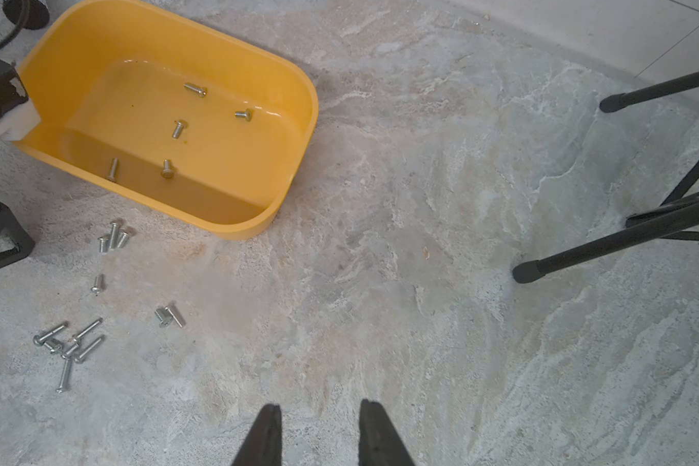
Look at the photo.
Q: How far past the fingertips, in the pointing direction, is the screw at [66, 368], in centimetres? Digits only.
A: 14.0
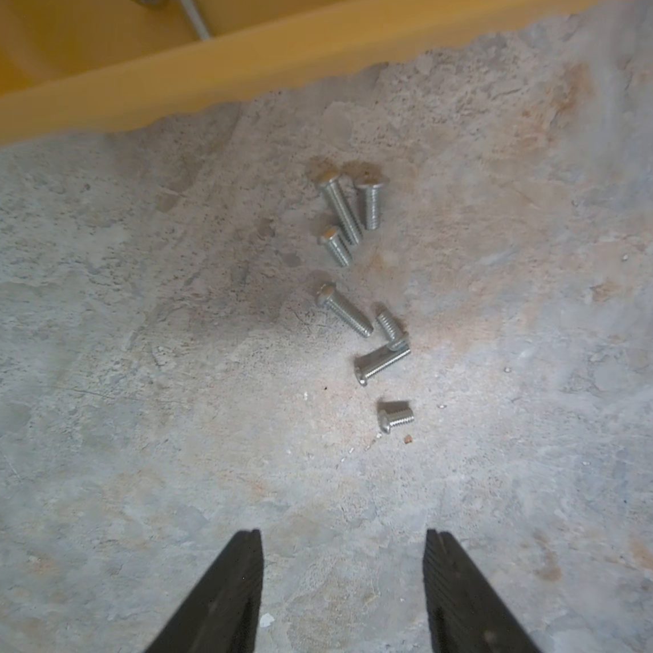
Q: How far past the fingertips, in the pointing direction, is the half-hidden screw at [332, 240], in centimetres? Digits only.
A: 5.9
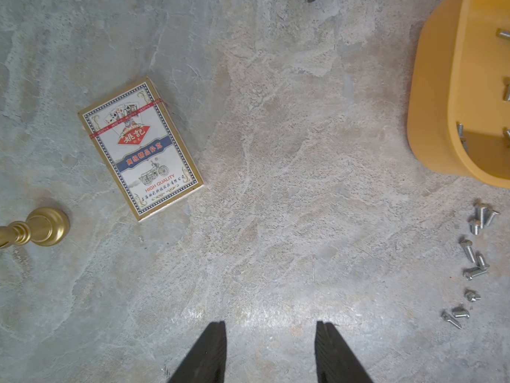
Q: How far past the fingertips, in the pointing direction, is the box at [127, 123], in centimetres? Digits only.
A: 12.3
